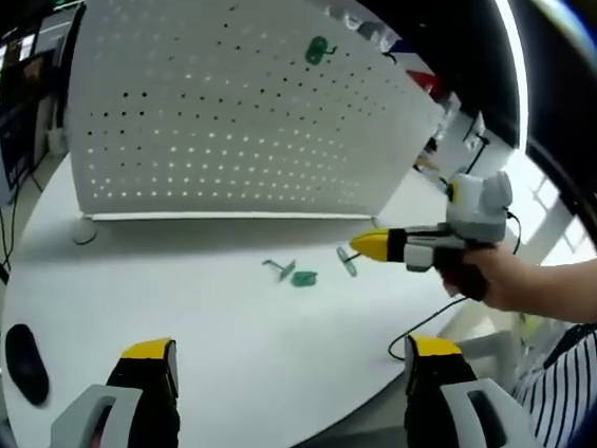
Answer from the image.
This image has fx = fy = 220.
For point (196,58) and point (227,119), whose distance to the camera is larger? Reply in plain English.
Point (227,119) is further.
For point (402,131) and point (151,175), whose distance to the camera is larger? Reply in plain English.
Point (402,131) is further.
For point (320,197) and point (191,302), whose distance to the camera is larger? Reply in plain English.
Point (320,197) is further.
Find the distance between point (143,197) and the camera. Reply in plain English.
Estimated at 29.0cm.
